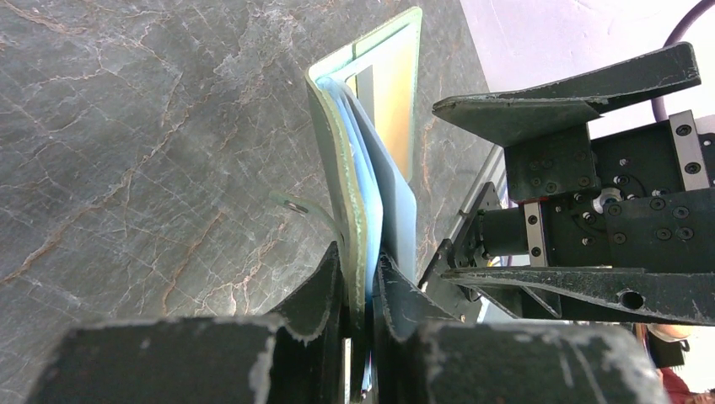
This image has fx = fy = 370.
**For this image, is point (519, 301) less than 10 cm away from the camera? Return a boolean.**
False

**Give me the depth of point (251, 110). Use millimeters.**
239 mm.

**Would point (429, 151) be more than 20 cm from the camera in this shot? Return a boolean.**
True

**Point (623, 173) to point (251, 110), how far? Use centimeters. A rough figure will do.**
Estimated: 23 cm.

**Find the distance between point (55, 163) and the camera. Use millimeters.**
Maybe 155 mm.

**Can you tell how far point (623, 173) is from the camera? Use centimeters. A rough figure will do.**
The camera is 20 cm from point (623, 173).

